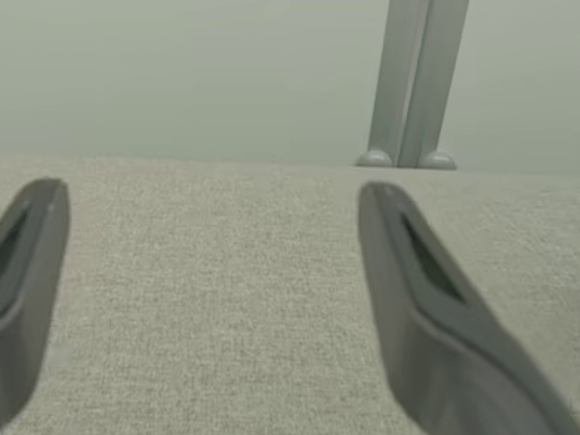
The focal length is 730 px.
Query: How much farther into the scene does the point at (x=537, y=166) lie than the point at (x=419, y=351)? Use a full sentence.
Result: The difference in camera distance, the point at (x=537, y=166) minus the point at (x=419, y=351), is 747 mm.
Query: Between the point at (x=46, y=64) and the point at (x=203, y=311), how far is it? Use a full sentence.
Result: As the crow flies, the point at (x=203, y=311) to the point at (x=46, y=64) is 490 mm.
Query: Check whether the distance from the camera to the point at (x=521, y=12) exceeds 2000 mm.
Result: no
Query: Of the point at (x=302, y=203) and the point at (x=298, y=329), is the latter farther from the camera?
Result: no
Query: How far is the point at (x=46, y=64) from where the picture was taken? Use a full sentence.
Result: The distance between the camera and the point at (x=46, y=64) comes out to 717 mm.
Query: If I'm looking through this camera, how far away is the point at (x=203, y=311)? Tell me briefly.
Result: The depth at the point at (x=203, y=311) is 325 mm.
